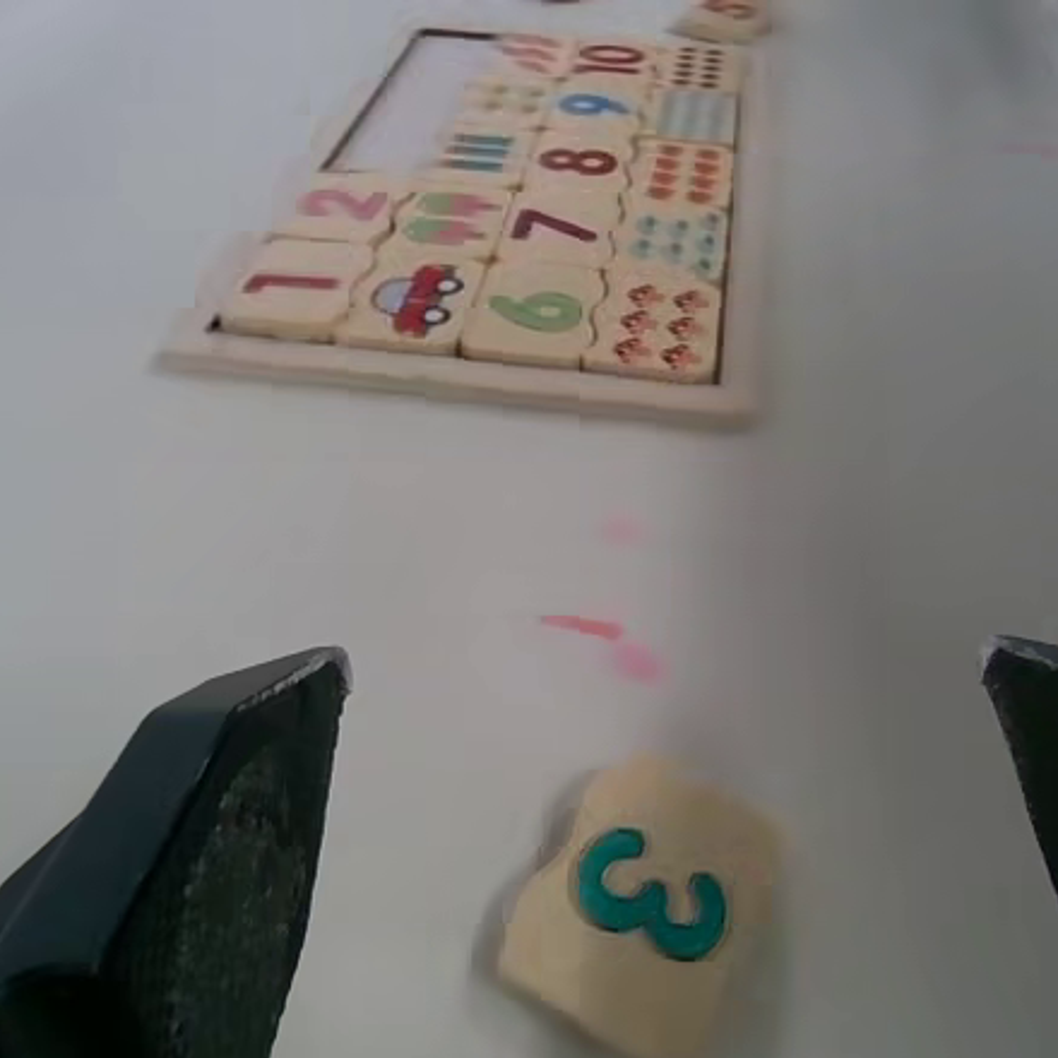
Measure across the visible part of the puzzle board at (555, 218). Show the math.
Real size: about 12.7 cm
Edge pixels: (285, 189), (761, 240)
Size in the image = sqrt((761 - 285)^2 + (240 - 189)^2) = 479 px
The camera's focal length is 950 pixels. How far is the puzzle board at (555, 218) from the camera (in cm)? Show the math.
Depth = focal length * real size / size in the image = 950 * 12.7 / 479 = 25.2 cm
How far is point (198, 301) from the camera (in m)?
0.218
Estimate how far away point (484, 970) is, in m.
0.123
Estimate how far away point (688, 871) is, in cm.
12.9
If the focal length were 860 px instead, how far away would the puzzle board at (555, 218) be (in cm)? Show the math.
Depth = focal length * real size / size in the image = 860 * 12.7 / 479 = 22.8 cm
